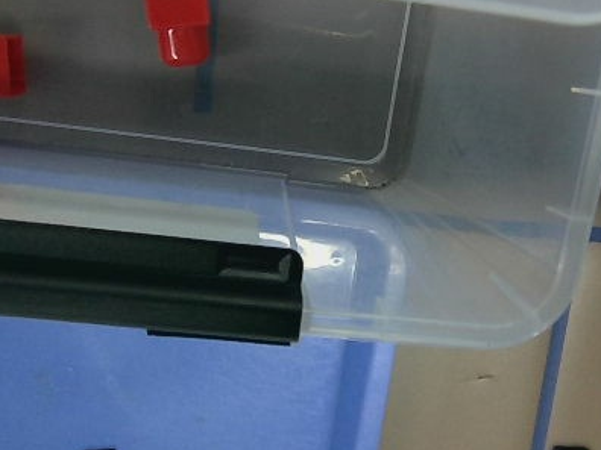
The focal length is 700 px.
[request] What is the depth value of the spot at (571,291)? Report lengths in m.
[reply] 0.259 meters
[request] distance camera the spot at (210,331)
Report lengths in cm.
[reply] 24.7 centimeters
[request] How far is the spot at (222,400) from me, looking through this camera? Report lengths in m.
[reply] 0.441 meters
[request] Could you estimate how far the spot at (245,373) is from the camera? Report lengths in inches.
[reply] 17.3 inches
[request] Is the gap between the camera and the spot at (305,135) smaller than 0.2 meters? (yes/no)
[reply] no
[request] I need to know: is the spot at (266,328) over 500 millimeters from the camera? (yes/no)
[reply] no
